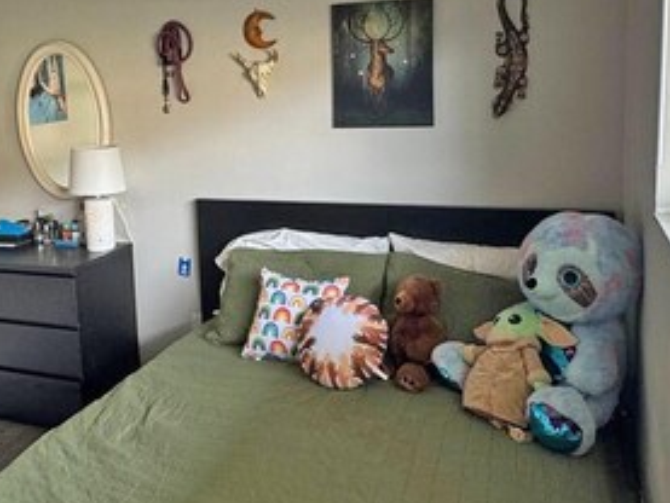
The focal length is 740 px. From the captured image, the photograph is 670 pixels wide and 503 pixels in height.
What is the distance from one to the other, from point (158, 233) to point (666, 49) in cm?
216

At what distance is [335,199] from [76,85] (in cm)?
131

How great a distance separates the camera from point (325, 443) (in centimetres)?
203

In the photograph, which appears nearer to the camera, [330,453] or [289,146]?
[330,453]

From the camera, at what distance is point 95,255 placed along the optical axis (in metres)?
3.08

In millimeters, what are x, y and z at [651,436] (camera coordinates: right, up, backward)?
(709, -412, -1877)

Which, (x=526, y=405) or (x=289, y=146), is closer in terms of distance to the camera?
(x=526, y=405)

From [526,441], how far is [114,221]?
1993mm

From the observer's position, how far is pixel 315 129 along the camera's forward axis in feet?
9.64

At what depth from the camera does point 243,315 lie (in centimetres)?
270

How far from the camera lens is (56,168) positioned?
10.9 feet

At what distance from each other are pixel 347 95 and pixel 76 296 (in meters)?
1.35

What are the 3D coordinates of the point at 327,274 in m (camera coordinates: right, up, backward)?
(-0.04, -0.07, -2.70)

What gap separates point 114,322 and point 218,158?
84 cm

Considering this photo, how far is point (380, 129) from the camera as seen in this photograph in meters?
2.87

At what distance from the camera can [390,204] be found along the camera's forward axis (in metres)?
2.92

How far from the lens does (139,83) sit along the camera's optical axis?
10.2ft

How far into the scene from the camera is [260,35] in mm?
2893

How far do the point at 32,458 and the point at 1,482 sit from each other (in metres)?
0.12

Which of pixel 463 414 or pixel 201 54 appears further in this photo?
pixel 201 54

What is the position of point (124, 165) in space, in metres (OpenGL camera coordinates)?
(-0.95, 0.39, -3.20)
